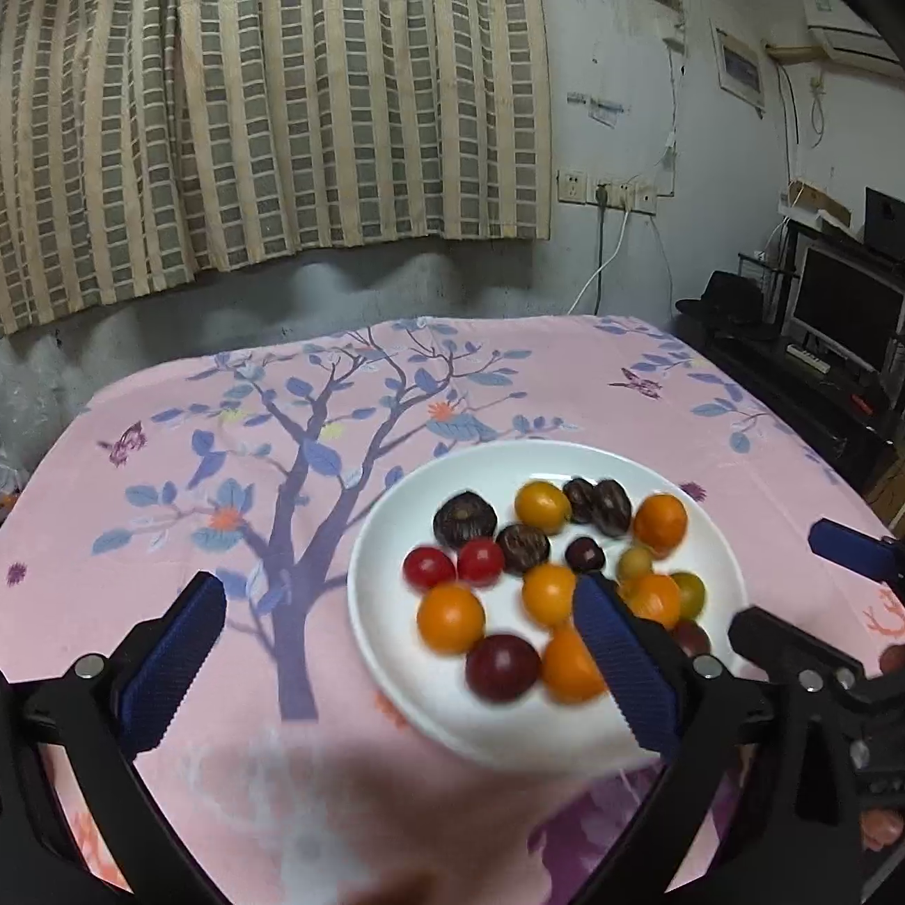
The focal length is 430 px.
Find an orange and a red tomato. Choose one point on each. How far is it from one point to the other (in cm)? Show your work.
Orange: pixel (660, 523), depth ~ 24.6 cm
Red tomato: pixel (428, 566), depth ~ 24.8 cm
Difference across the image ~ 15.8 cm
Depth difference = 24.8 - 24.6 = 0.2 cm
Distance = sqrt(difference across the image**2 + depth difference**2) = sqrt(15.8**2 + 0.2**2) = 15.8 cm
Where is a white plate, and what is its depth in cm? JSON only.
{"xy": [390, 668], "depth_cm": 19.7}
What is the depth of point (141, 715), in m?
0.061
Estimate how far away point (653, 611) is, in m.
0.178
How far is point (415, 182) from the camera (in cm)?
81.4
